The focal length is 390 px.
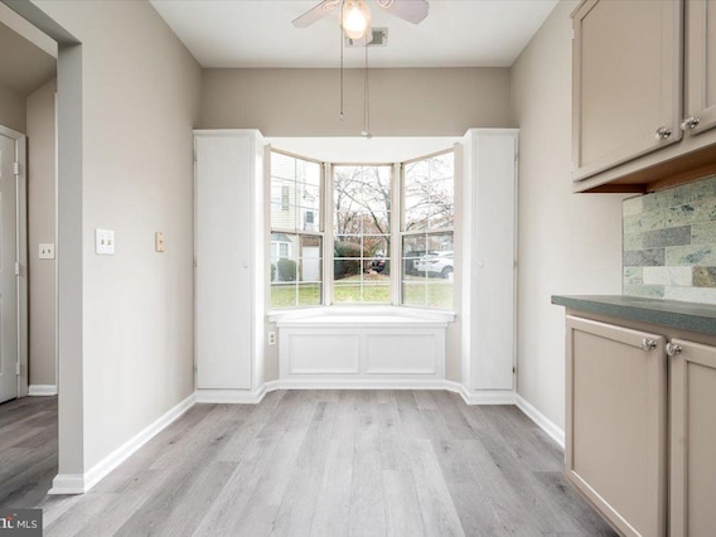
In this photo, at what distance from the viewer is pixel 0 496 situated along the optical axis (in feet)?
6.25

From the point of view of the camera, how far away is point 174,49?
9.86ft

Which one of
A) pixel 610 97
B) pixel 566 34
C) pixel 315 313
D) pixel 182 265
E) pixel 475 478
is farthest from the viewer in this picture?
pixel 315 313

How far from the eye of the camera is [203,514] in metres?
1.78

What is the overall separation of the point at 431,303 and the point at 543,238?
1.36 m

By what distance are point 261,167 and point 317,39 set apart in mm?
1131

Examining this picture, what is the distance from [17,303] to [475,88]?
173 inches

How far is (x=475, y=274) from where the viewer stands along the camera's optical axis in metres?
3.26

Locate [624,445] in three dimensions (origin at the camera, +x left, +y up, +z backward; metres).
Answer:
(-0.93, -0.62, -1.36)

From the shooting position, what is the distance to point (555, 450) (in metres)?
2.42

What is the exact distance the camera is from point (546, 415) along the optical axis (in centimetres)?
273

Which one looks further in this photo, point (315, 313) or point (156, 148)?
point (315, 313)

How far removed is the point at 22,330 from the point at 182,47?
2759mm

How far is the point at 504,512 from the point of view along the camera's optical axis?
179cm

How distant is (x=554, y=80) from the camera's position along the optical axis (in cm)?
265

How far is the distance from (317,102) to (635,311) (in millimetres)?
3035

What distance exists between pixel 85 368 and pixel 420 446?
195 cm

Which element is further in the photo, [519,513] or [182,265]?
[182,265]

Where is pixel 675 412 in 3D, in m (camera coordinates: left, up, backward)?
(-0.94, -0.43, -1.16)

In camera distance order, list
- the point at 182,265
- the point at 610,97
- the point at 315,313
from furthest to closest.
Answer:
the point at 315,313 → the point at 182,265 → the point at 610,97

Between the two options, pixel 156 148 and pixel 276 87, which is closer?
pixel 156 148

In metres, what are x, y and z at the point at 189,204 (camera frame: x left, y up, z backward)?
(1.40, 0.53, -3.25)

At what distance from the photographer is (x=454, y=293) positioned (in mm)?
3675
